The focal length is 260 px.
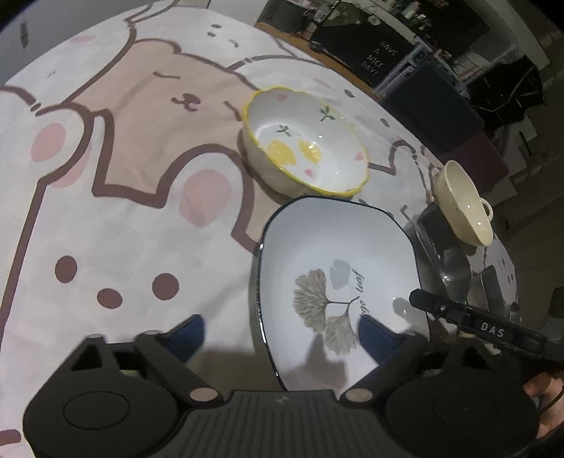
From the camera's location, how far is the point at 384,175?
36.0 cm

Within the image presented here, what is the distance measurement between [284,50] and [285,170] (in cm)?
34.2

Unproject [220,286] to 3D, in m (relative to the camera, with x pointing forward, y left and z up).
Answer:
(0.204, 0.047, -0.023)

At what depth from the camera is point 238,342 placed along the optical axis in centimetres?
19.6

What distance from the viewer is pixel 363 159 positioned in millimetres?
279

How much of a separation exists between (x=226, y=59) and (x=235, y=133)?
0.164 meters

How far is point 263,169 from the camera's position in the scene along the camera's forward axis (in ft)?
0.776

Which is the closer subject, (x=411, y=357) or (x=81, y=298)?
(x=411, y=357)

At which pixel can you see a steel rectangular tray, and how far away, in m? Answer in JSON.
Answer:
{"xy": [444, 246], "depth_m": 0.342}

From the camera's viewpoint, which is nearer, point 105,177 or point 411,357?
point 411,357

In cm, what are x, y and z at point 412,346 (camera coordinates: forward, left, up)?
(8.2, -4.7, -3.2)

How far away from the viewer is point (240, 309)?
0.672ft

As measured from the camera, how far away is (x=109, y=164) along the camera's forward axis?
0.187 metres

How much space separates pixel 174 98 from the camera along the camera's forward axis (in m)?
0.238

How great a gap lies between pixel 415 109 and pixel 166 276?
3.811 feet

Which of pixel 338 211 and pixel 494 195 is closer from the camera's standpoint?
pixel 338 211

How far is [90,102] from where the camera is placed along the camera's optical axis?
189 millimetres

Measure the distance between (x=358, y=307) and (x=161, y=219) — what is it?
0.202m
